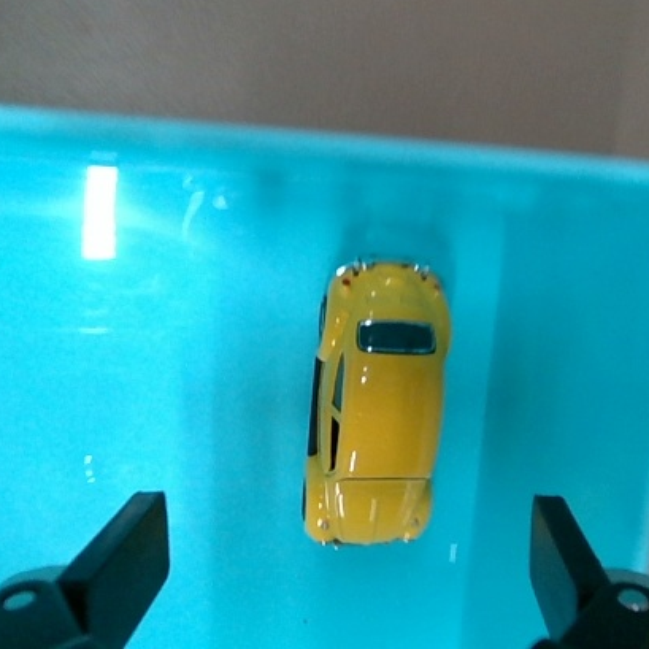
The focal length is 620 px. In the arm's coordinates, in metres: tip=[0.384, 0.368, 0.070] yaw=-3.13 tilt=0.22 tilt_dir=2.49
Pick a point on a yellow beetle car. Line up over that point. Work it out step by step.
Yellow beetle car: at (383, 319)
Where the gripper would land: (344, 467)
Gap right in the picture ≈ 0.014 m
Gap up in the picture ≈ 0.045 m
Picture right, in the arm's axes = (cos(yaw), sin(yaw)) = (cos(-3.13), sin(-3.13)) = (-1.000, -0.012)
Picture up, in the arm's axes = (-sin(yaw), cos(yaw)) = (0.012, -1.000)
Move = gap right × picture right + gap up × picture up = 0.014 × (-1.000, -0.012) + 0.045 × (0.012, -1.000) = (-0.013, -0.045) m
New position = tip + move = (0.384, 0.368) + (-0.013, -0.045) = (0.371, 0.323) m
Length of the move = √((-0.013)² + (-0.045)²) = 0.047 m
Already lined up (within 0.02 m)? 0.047 ≥ 0.02, so no
